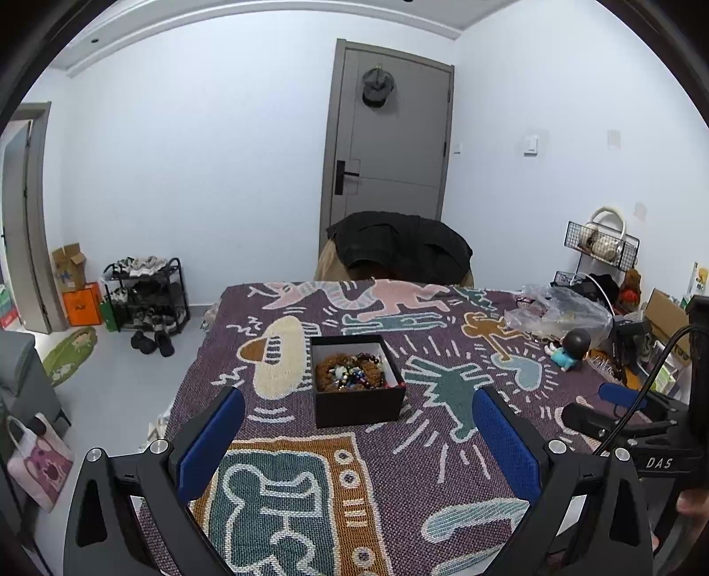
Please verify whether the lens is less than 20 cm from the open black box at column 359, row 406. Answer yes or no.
no
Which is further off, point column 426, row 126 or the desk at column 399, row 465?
point column 426, row 126
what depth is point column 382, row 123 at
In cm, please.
~149.9 cm
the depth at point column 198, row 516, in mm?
~165 mm
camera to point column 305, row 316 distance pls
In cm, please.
~53.7 cm
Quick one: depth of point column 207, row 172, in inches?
~55.5 in
